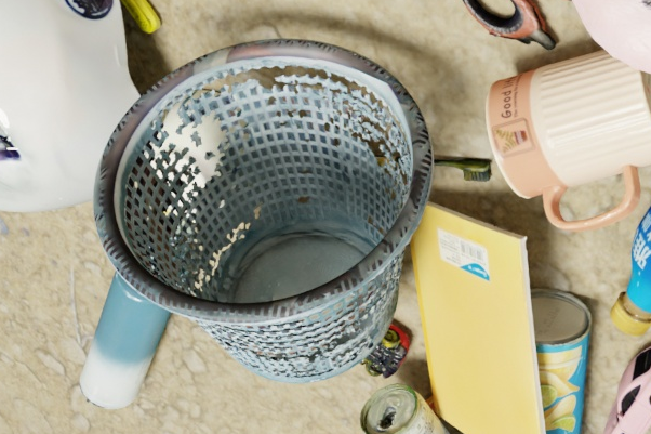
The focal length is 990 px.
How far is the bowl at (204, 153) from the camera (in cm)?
82.9
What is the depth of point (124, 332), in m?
0.93
